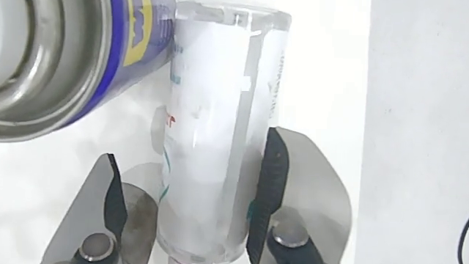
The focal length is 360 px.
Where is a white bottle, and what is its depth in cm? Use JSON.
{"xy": [229, 53], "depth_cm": 9.1}
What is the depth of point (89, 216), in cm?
9.5
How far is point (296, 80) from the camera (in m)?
0.147
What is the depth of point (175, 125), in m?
0.101
